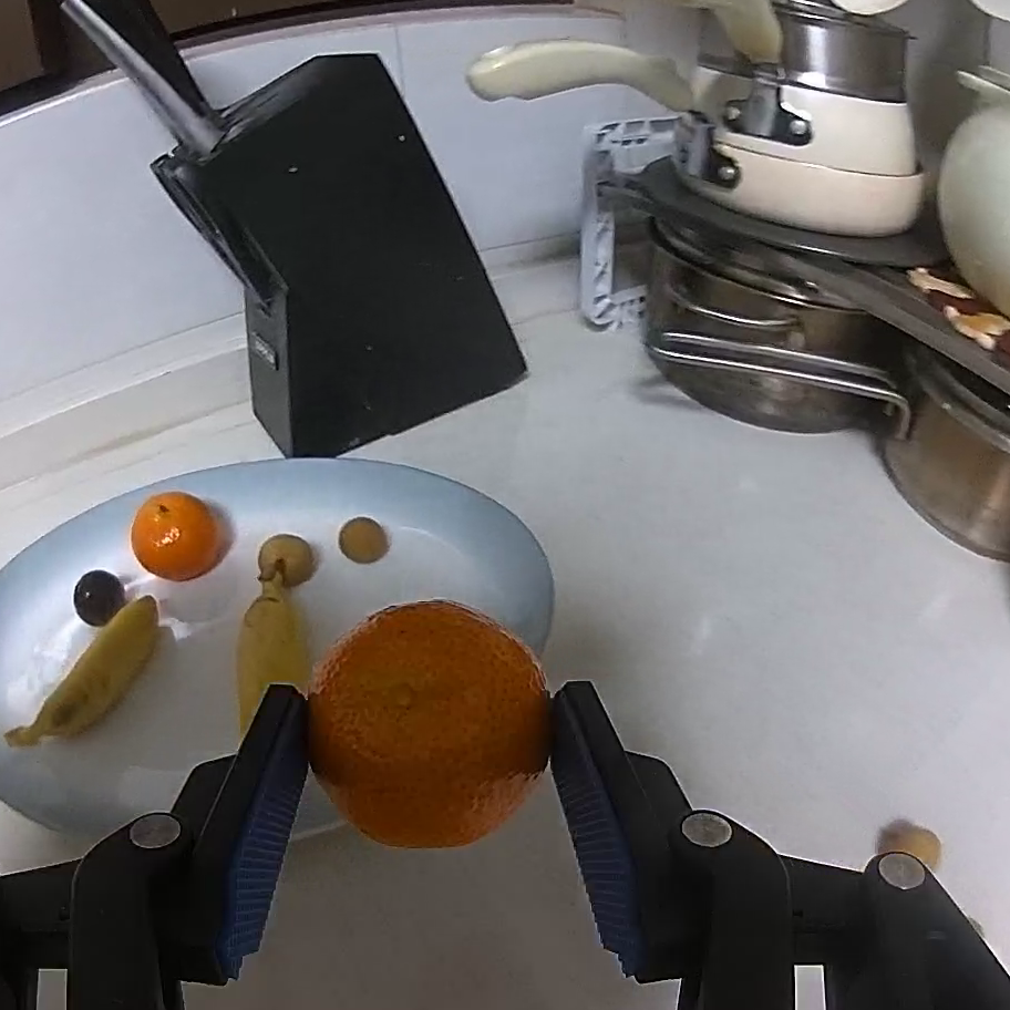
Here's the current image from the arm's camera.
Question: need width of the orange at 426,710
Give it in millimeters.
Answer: approx. 41 millimetres

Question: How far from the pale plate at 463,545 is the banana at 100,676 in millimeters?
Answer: approx. 185 millimetres

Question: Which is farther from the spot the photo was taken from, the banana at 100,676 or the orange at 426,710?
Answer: the banana

